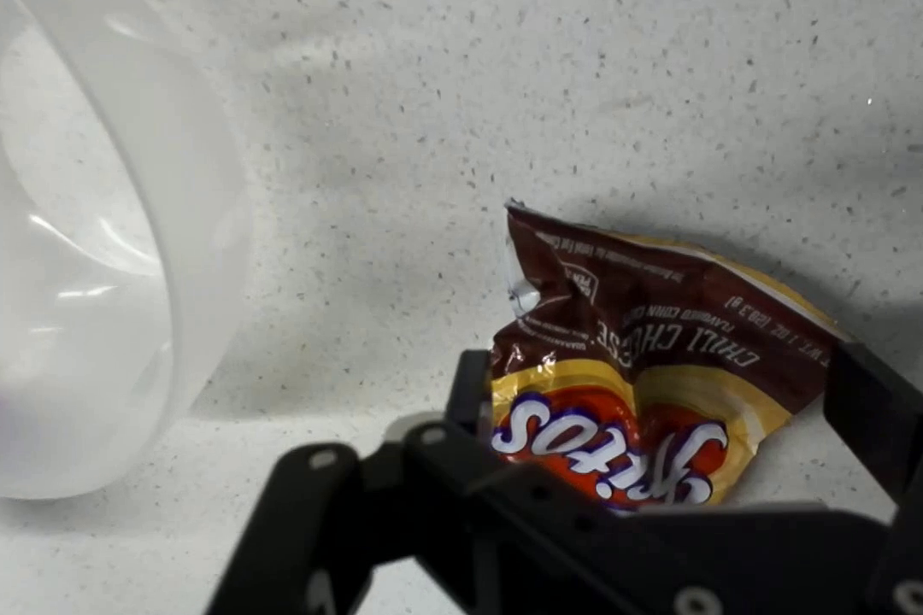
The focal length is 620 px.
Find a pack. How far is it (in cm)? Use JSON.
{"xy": [622, 289], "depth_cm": 19.3}
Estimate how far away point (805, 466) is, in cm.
24.8
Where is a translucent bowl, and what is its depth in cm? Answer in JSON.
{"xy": [198, 282], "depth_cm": 17.3}
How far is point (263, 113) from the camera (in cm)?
23.2
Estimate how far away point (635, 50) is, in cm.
19.7
